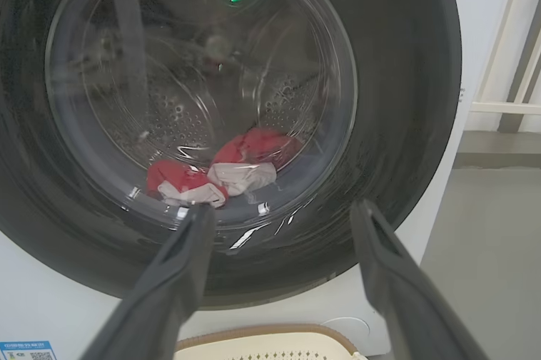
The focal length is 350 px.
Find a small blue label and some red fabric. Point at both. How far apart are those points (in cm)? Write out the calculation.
Small blue label: at (29, 356), depth: about 47.1 cm
Red fabric: at (264, 145), depth: about 48.7 cm
Difference across the image: about 44.3 cm
Depth difference = 48.7 - 47.1 = 1.6 cm
Distance = sqrt(difference across the image^2 + depth difference^2) = sqrt(44.3^2 + 1.6^2) = 44.3 cm
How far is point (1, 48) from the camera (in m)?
0.28
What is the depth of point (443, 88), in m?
0.33
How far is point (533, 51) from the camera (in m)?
1.46
